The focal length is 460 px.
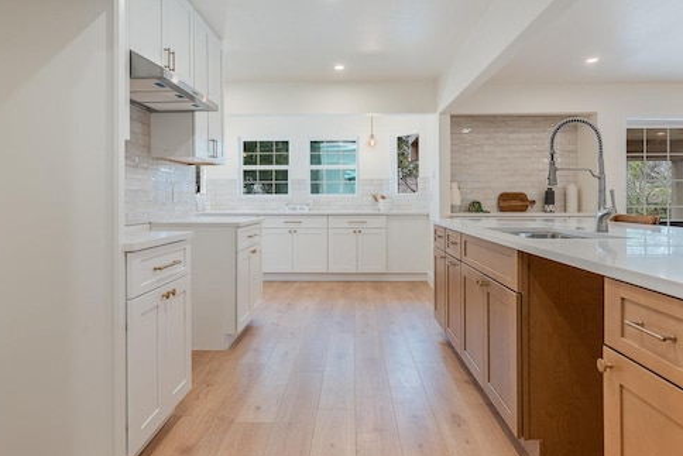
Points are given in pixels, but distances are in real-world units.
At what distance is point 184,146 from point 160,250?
139cm

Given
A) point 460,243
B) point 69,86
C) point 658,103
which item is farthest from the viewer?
point 658,103

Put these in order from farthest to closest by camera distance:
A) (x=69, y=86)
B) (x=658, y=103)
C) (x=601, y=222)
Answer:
(x=658, y=103) > (x=601, y=222) > (x=69, y=86)

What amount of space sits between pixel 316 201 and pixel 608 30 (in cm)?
425

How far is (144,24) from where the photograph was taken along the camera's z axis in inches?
93.8

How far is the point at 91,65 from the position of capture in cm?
163

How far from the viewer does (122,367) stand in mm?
1644

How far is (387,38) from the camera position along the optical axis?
413 cm

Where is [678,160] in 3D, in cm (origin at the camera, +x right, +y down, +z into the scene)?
(409, -82, 560)

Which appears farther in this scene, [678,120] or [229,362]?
[678,120]

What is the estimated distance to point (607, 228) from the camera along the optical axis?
220 cm

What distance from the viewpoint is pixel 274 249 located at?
6229 millimetres

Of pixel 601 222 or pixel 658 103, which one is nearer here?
pixel 601 222

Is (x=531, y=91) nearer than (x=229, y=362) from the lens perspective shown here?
No

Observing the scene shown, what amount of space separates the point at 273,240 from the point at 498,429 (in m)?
4.49

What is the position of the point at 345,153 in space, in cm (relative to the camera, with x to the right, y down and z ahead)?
(5, -111, 687)

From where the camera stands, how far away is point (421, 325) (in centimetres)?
399

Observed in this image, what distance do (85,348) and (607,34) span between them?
14.0 ft

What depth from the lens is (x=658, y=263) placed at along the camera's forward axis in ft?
3.54

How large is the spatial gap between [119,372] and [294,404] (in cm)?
101

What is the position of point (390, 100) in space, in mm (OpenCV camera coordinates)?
(585, -1528, 5556)

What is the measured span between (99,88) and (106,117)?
0.35ft

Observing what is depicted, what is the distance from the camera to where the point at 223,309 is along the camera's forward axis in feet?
11.0
